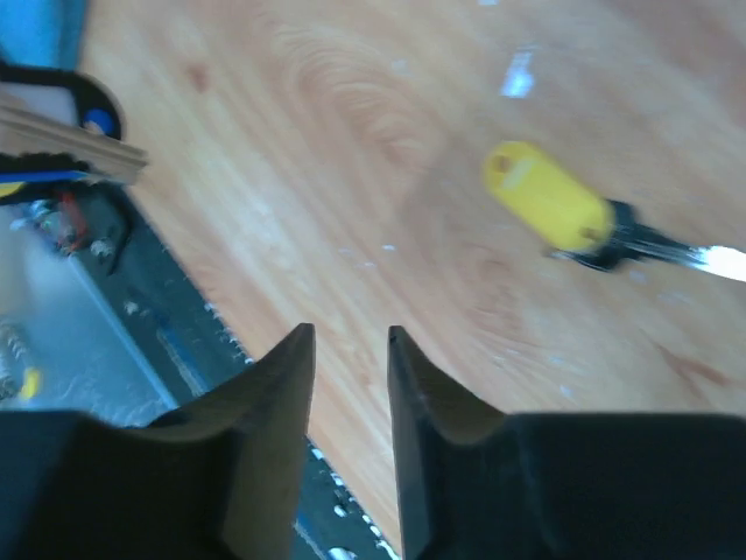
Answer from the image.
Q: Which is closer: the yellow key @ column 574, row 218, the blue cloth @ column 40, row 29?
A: the yellow key
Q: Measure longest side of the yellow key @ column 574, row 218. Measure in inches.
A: roughly 2.0 inches
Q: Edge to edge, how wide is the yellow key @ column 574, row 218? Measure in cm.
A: roughly 2.2 centimeters
